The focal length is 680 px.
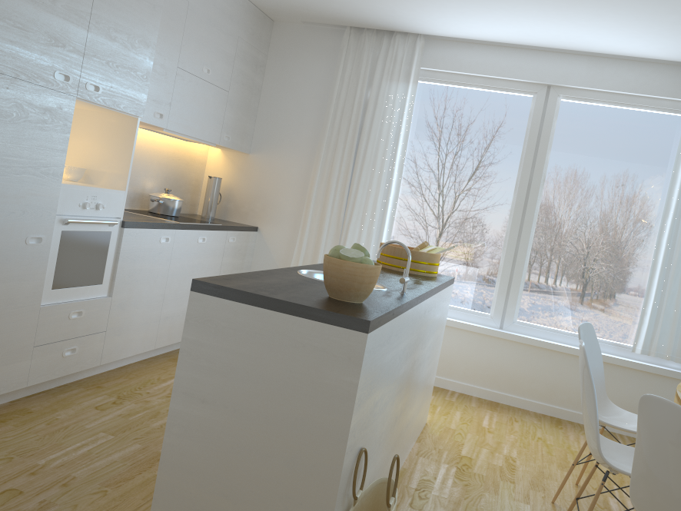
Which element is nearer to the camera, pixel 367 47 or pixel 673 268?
pixel 673 268

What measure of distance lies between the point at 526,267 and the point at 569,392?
97 cm

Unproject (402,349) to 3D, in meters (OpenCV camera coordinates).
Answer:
(0.25, 0.38, 2.77)

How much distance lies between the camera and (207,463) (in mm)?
2191

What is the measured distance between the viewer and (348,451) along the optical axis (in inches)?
83.1

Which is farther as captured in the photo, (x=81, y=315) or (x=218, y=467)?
(x=81, y=315)

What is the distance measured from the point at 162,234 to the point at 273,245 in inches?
61.9

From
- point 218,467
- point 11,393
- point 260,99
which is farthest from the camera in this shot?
point 260,99

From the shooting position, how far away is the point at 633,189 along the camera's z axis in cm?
510

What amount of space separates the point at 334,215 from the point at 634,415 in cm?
273

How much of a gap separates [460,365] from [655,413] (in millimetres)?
3388

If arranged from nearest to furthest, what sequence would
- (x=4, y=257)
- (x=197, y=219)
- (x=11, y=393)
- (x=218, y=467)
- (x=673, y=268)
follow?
1. (x=218, y=467)
2. (x=4, y=257)
3. (x=11, y=393)
4. (x=673, y=268)
5. (x=197, y=219)

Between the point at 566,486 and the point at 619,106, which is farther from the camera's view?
the point at 619,106

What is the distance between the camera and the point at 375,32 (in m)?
5.44

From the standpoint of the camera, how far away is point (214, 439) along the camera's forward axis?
2182 millimetres

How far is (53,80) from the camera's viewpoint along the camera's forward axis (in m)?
3.07

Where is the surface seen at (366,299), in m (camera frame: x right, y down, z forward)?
(0.09, 0.16, 2.50)

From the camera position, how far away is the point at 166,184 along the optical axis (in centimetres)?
535

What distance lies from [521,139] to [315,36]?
1895 mm

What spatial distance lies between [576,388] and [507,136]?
1.98 metres

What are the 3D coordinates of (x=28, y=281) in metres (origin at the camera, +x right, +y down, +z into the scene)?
(-1.48, 0.12, 3.20)

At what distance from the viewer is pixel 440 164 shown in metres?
5.47

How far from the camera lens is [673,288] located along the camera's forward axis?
192 inches
